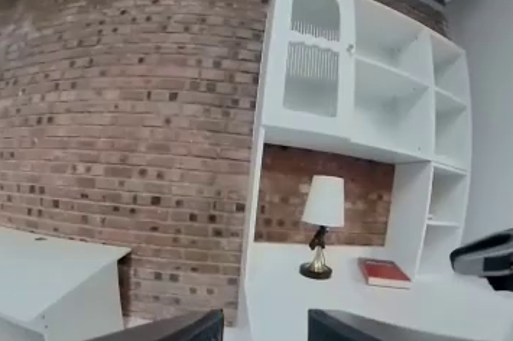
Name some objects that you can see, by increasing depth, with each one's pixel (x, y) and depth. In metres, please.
1. white table lamp: [324, 208], 0.756 m
2. red book: [374, 272], 0.814 m

